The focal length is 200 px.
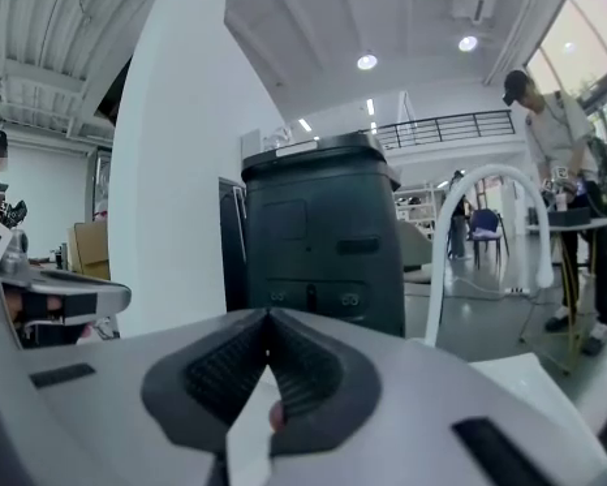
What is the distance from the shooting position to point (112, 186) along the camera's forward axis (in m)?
0.344

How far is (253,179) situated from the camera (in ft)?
2.161

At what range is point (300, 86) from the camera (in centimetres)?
479.2

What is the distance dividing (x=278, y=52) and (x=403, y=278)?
576.7 centimetres

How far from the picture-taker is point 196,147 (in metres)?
0.419

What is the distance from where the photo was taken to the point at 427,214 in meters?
5.239

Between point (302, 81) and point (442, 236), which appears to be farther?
point (302, 81)

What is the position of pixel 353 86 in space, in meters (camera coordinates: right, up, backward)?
(1.648, 4.466, -4.672)

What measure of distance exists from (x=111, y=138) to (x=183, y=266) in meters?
3.361

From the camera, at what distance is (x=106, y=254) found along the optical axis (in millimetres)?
887

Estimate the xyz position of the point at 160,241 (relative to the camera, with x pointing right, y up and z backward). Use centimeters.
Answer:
(-29.6, -0.6, -34.8)

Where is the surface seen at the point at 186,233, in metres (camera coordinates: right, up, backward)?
(-0.271, 0.015, -0.411)

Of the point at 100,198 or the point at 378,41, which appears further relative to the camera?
the point at 378,41

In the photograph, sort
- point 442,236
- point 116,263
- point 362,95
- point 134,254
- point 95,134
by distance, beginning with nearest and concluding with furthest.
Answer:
point 442,236 < point 134,254 < point 116,263 < point 95,134 < point 362,95

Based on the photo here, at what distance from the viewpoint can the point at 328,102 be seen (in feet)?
16.488

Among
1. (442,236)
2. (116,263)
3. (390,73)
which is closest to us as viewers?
(442,236)

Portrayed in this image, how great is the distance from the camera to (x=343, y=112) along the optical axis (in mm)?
5123

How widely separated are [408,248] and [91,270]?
1874mm

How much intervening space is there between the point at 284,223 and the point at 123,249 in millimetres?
454

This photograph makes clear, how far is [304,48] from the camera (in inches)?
138.37

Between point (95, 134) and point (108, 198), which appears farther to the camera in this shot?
point (95, 134)

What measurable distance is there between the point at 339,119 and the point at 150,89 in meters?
6.159

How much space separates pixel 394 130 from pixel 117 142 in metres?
6.127
